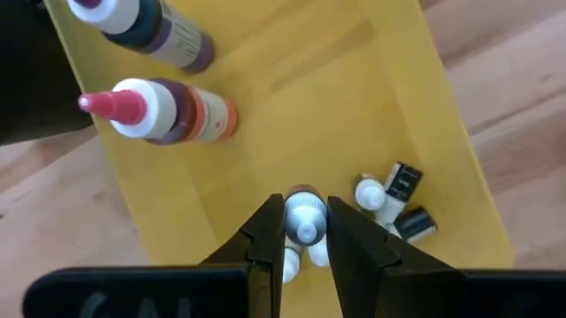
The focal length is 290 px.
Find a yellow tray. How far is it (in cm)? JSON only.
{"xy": [327, 69], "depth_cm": 20.5}
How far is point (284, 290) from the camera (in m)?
0.224
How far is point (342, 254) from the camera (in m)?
0.081
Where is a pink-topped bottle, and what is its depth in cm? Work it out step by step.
Location: (164, 111)
Edge pixels: (157, 79), (157, 143)
Apparent size = 143 − 79 = 64 px
Actual size ≈ 3.1 cm
Depth = focal length × actual size / apparent size = 290 × 3.1 / 64 = 14.0 cm
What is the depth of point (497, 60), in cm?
18.6
